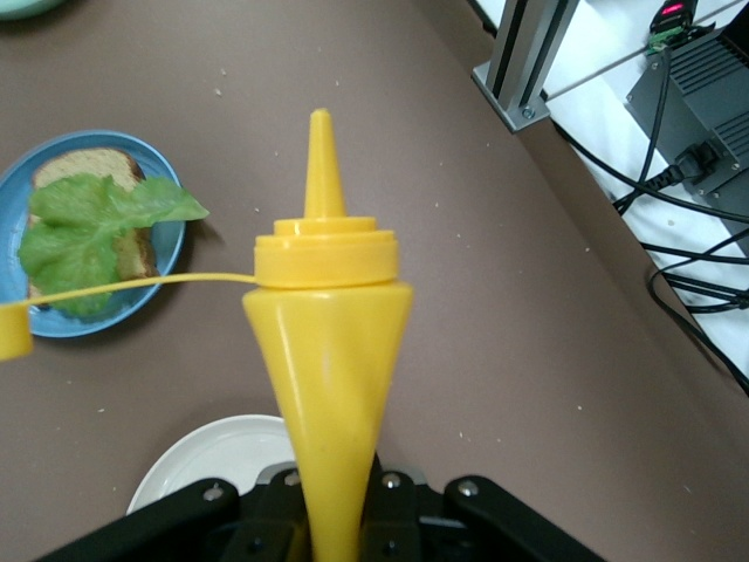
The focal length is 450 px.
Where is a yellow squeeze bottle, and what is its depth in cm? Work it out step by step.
Location: (329, 309)
Opposite edges: (249, 321), (397, 351)
Size in pixels = √((397 - 249)² + (351 - 321)²) = 151 px
True size ≈ 3.9 cm
Distance from the camera = focal length · true size / size in pixels = 450 · 3.9 / 151 = 11.6 cm
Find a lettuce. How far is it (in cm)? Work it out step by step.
Location: (66, 252)
Opposite edges: (21, 242), (203, 208)
Size in pixels = √((203 - 21)² + (242 - 208)²) = 185 px
True size ≈ 17.0 cm
Distance from the camera = focal length · true size / size in pixels = 450 · 17.0 / 185 = 41.4 cm
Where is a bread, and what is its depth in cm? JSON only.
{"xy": [136, 258], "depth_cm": 40.7}
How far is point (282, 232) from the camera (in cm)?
11.7
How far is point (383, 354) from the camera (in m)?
0.115
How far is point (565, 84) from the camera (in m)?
0.449
